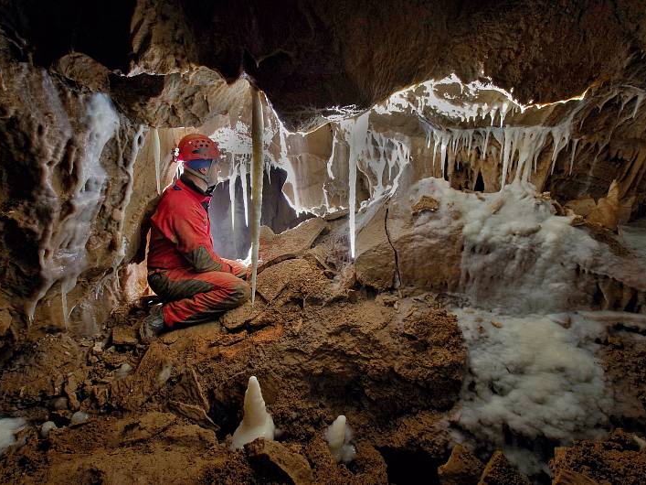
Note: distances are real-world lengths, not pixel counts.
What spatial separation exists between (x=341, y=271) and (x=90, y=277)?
101 inches

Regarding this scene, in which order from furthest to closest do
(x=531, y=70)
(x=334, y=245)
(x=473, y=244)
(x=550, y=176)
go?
(x=550, y=176), (x=334, y=245), (x=473, y=244), (x=531, y=70)

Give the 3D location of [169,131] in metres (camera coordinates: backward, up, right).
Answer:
(-4.32, 1.45, -2.01)

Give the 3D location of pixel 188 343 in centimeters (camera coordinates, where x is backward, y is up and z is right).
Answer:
(-305, -94, -124)

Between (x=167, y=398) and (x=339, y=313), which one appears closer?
(x=167, y=398)

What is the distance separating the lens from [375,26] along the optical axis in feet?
6.30

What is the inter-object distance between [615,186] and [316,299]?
402 centimetres

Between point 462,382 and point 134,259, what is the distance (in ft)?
12.0

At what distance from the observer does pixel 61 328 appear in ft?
9.99

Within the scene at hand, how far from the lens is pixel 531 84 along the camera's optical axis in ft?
7.43

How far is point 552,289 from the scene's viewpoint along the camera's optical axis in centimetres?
311

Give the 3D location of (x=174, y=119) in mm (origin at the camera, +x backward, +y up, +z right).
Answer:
(-3043, 1136, -1367)

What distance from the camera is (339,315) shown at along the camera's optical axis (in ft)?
10.4

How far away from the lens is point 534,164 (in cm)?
510

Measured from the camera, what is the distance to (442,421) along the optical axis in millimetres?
2361

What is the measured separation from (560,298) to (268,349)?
2.79m

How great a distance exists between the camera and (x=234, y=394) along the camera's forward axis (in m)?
2.65

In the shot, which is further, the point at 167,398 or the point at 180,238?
the point at 180,238

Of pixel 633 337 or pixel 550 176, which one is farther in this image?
pixel 550 176

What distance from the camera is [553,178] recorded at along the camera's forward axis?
17.5 ft

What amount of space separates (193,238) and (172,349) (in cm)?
104

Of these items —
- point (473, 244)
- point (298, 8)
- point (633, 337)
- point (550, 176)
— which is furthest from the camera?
point (550, 176)

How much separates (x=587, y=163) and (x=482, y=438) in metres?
5.00
